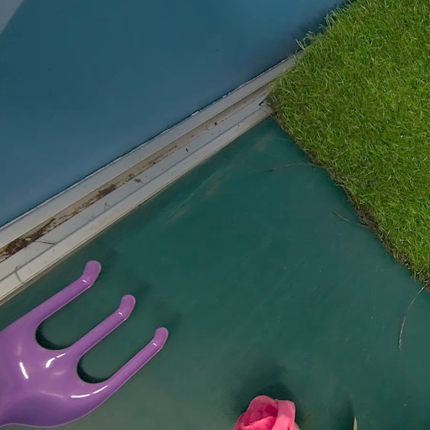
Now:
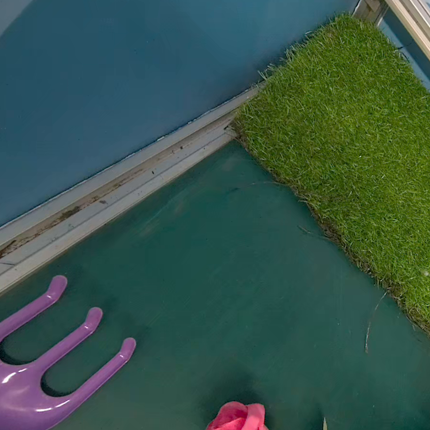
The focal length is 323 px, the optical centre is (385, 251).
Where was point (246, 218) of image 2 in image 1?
[280, 202]
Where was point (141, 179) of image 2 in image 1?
[174, 158]
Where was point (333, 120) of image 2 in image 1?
[373, 95]
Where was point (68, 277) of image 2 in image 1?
[101, 262]
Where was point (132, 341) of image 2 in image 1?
[164, 330]
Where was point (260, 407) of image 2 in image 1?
[290, 405]
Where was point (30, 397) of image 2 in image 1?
[67, 382]
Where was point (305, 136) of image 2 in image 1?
[343, 113]
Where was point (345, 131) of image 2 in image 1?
[386, 107]
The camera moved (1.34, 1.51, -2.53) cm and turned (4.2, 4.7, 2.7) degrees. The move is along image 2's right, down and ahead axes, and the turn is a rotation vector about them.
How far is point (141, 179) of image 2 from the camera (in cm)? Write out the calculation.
Same point in image 1: (174, 158)
Lens distortion: small, but non-square pixels can throw off triangulation
Depth by eye ≈ 28.4 cm
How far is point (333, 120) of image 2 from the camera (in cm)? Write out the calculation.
Same point in image 1: (373, 95)
Lens distortion: small, but non-square pixels can throw off triangulation
Depth by eye ≈ 39.6 cm
